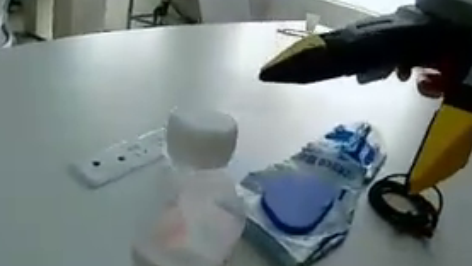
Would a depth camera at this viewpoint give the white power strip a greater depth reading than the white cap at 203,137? yes
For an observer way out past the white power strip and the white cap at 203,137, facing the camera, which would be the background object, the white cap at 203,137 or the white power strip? the white cap
